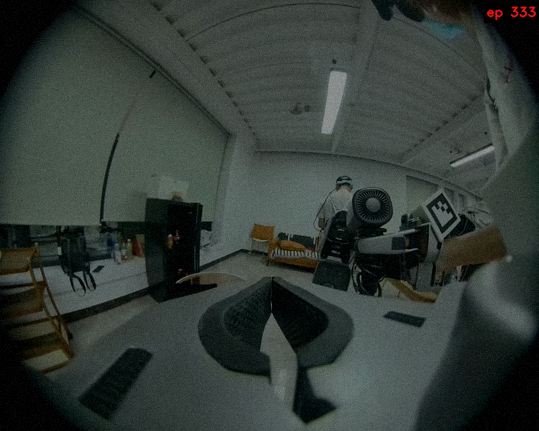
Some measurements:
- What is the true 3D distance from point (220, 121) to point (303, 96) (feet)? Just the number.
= 4.9
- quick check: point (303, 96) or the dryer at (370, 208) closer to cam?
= dryer at (370, 208)
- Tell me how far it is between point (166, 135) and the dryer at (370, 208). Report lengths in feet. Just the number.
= 6.5
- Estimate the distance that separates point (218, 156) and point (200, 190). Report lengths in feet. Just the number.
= 2.6
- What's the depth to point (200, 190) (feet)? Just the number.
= 6.3
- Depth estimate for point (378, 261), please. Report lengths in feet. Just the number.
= 0.6
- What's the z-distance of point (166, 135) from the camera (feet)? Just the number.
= 3.8
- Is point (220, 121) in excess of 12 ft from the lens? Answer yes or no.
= No
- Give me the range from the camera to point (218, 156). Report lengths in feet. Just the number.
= 7.3
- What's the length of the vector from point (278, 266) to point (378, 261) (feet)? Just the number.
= 8.2
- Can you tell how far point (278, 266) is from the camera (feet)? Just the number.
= 8.1
